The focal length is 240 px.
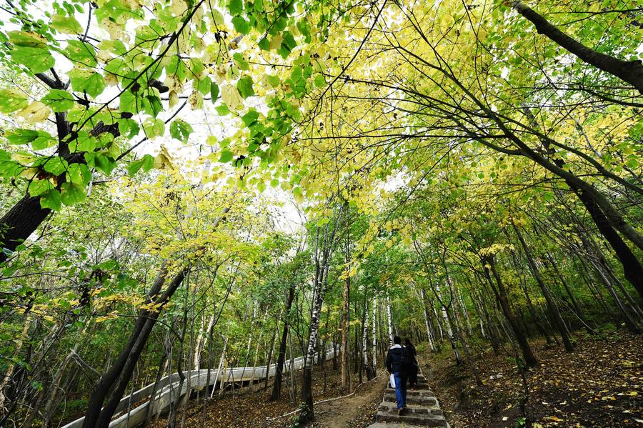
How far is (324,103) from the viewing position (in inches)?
112

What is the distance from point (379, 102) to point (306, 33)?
138 centimetres

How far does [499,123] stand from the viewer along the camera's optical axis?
188 cm

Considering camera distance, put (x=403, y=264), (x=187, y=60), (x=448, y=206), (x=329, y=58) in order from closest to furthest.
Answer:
(x=187, y=60) < (x=329, y=58) < (x=448, y=206) < (x=403, y=264)

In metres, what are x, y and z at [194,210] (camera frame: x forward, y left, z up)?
(6.75, 3.55, 0.10)

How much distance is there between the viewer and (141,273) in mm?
8656

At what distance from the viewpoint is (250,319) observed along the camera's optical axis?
12945 millimetres

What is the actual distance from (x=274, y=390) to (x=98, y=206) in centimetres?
1048

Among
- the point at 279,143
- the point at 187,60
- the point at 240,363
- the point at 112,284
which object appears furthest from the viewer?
the point at 240,363

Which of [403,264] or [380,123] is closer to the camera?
[380,123]

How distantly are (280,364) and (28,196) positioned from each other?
10827 millimetres

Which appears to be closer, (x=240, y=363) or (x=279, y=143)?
(x=279, y=143)

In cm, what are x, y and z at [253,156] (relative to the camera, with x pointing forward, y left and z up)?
(186, 53, 44)

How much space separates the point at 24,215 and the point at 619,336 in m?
14.7

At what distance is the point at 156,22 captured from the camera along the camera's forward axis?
1217 mm

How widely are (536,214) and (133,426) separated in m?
16.0

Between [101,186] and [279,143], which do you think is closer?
[279,143]

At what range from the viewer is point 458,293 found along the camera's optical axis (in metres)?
15.2

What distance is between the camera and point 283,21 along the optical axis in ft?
4.75

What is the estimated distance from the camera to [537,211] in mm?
5766

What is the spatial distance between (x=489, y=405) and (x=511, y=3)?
735 cm

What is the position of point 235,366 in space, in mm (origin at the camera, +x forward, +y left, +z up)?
(16500, 5901, -10480)

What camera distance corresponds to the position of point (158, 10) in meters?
1.21
